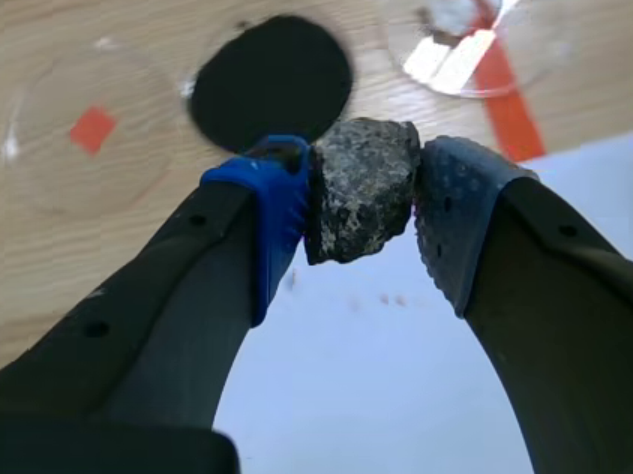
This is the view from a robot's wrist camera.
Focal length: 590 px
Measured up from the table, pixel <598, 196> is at 0 inches.
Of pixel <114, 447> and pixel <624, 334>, pixel <624, 334> is lower.
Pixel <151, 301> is 7 inches above the table.
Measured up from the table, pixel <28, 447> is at 8 inches.
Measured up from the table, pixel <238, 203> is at 6 inches.
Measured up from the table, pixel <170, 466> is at 8 inches.
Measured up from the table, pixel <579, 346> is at 7 inches.
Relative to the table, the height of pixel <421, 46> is 0 inches.
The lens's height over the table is 11 inches.
